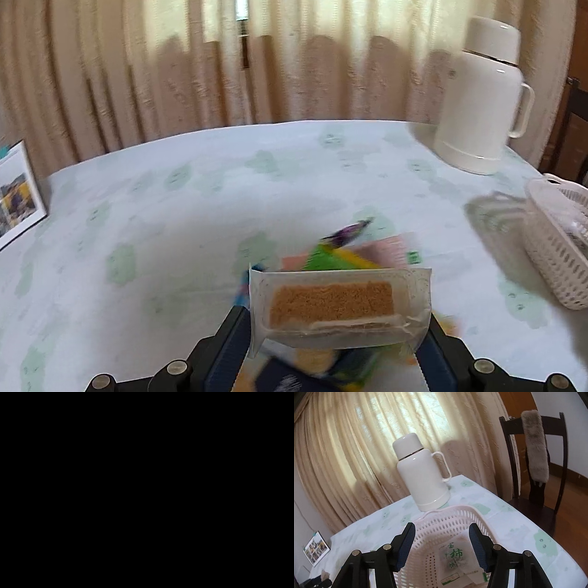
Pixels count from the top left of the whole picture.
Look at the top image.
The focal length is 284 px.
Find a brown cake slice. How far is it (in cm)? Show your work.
Position in the image: (337, 306)
Opposite edges: (271, 306), (392, 296)
Apparent size = √((392 − 271)² + (306 − 296)²) = 121 px
Physical size ≈ 4.6 cm
Depth = focal length × physical size ÷ apparent size = 284 × 4.6 ÷ 121 = 10.8 cm
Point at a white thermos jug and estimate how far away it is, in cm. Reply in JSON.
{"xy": [484, 99], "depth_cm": 32.7}
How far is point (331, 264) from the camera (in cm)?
21.2
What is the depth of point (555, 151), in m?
0.657
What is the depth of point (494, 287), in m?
0.236
